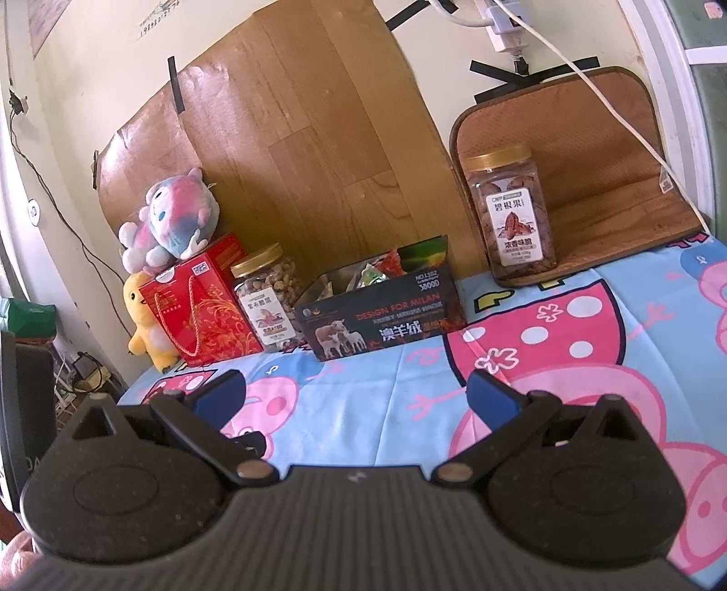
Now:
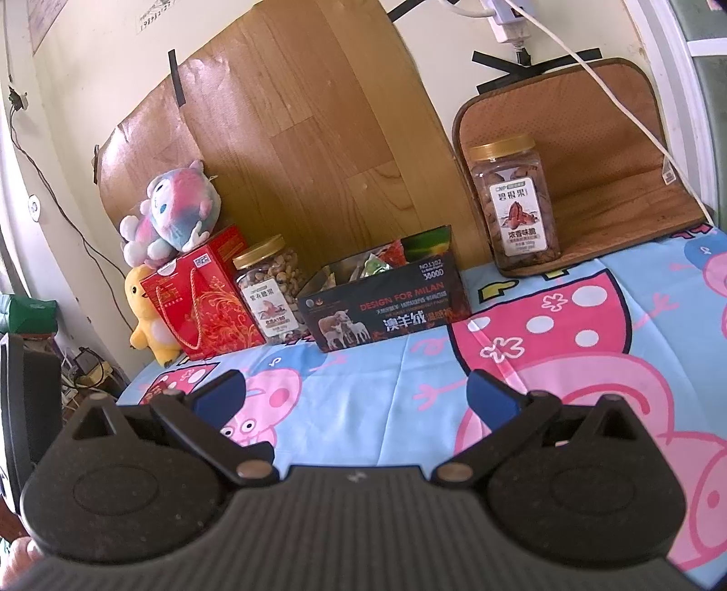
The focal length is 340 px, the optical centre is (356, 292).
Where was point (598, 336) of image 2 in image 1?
[592, 347]
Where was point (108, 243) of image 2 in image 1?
[107, 249]
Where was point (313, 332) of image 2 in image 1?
[310, 340]
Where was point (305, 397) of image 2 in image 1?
[301, 405]
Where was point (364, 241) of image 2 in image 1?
[361, 250]
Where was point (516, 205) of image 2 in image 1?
[512, 215]
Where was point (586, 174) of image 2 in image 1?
[583, 183]
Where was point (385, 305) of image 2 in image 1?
[381, 315]
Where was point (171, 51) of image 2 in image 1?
[171, 58]
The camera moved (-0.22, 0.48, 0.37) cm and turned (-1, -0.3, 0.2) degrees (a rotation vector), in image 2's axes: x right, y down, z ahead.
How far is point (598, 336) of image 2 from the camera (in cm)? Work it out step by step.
In image 1: (592, 347)
Lens distortion: too large to triangulate
Depth ≈ 24.1 cm
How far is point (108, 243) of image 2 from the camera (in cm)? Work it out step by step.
In image 1: (107, 249)
Lens distortion: too large to triangulate
Depth ≈ 71.9 cm
